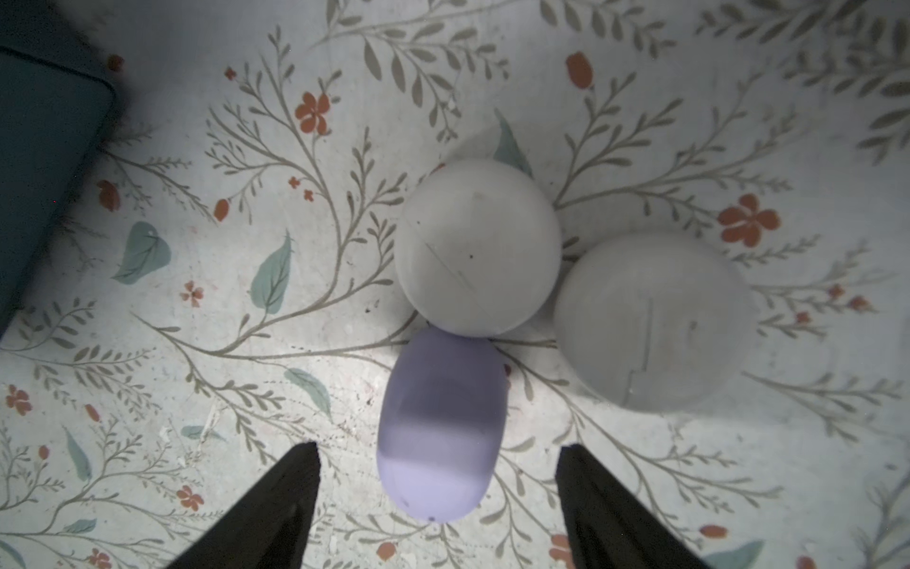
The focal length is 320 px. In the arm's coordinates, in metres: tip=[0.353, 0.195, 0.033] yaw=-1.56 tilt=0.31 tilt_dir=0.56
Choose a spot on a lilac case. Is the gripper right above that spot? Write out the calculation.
Lilac case: pixel (441, 423)
Where the gripper would land: (443, 459)
Gap right in the image ≈ -0.001 m
Gap up in the image ≈ 0.011 m
Image right, in the arm's axes = (cos(yaw), sin(yaw)) = (cos(-1.56), sin(-1.56)) = (0.011, -1.000)
Image up, in the arm's axes = (-sin(yaw), cos(yaw)) = (1.000, 0.011)
Move = gap right * image right + gap up * image up = -0.001 * (0.011, -1.000) + 0.011 * (1.000, 0.011) = (0.011, 0.001) m
Goal = tip + move = (0.353, 0.195) + (0.011, 0.001) = (0.364, 0.196) m
Length of the move = sqrt(0.011^2 + 0.001^2) = 0.011 m
Lined up (within 0.02 m)? 0.011 < 0.02, so yes
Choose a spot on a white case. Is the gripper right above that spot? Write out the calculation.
White case: pixel (475, 247)
Where the gripper would land: (443, 459)
Gap right in the image ≈ 0.008 m
Gap up in the image ≈ 0.059 m
Image right, in the arm's axes = (cos(yaw), sin(yaw)) = (cos(-1.56), sin(-1.56)) = (0.011, -1.000)
Image up, in the arm's axes = (-sin(yaw), cos(yaw)) = (1.000, 0.011)
Move = gap right * image right + gap up * image up = 0.008 * (0.011, -1.000) + 0.059 * (1.000, 0.011) = (0.059, -0.007) m
Goal = tip + move = (0.353, 0.195) + (0.059, -0.007) = (0.412, 0.188) m
Length of the move = sqrt(0.059^2 + (-0.007)^2) = 0.059 m
Lined up (within 0.02 m)? 0.059 >= 0.02, so no
